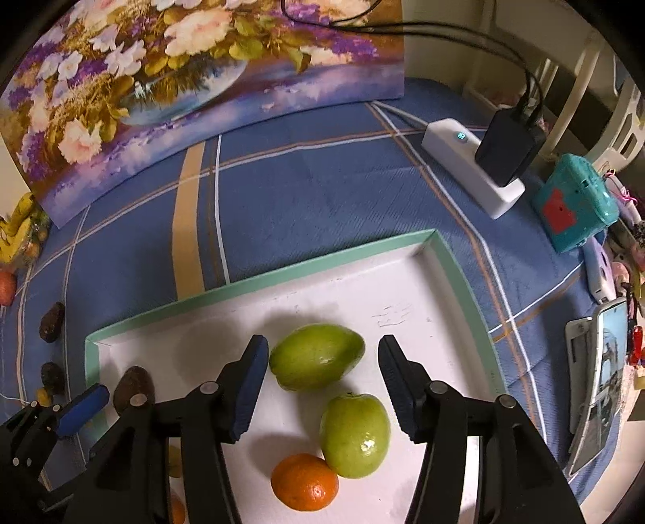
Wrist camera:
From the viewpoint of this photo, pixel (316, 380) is 12.3 centimetres away.
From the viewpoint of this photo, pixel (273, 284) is 15.6 centimetres away.
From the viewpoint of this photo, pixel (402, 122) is 24.5 centimetres away.
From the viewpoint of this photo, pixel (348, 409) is 11.0 centimetres away.
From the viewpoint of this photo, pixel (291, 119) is 25.4 centimetres away.
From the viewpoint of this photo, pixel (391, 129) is 23.8 centimetres away.
